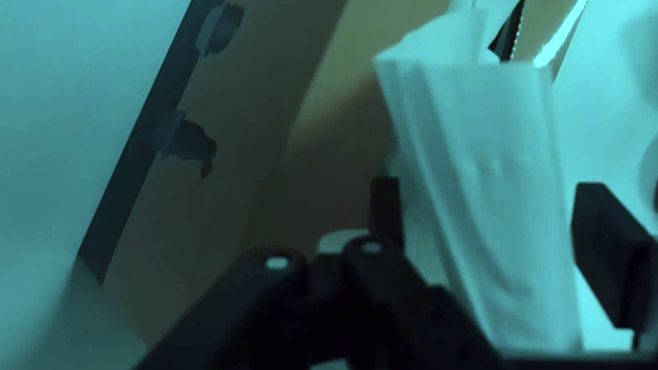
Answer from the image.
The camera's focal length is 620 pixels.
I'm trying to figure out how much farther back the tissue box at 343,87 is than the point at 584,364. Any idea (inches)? 4.0
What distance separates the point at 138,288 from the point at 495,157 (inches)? 5.7
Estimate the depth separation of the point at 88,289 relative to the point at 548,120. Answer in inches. 5.8
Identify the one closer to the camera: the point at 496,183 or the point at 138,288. point at 496,183
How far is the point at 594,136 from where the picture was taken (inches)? 20.0
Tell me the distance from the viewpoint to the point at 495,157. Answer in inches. 5.7
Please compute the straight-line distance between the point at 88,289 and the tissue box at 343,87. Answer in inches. 6.7
